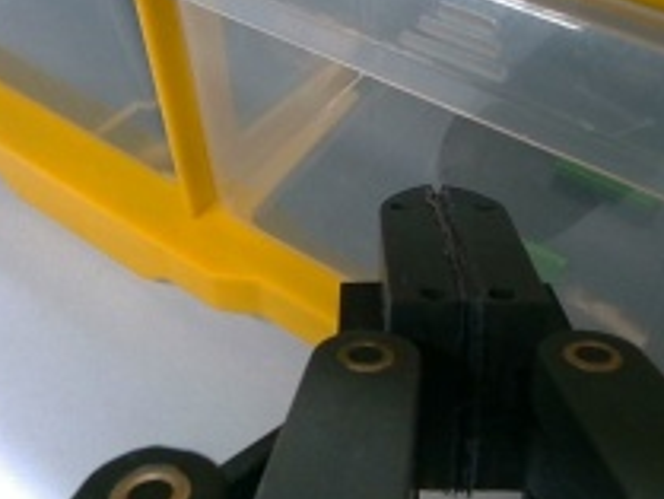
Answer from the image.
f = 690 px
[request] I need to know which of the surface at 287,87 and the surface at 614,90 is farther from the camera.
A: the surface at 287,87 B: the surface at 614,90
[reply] A: the surface at 287,87
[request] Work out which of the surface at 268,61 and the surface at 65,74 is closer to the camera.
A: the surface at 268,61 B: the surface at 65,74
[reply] A: the surface at 268,61
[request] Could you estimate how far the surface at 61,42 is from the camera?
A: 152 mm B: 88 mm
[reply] A: 152 mm
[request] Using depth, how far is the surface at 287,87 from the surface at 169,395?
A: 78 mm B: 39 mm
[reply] A: 78 mm
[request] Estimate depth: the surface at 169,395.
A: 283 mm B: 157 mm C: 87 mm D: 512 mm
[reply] B: 157 mm
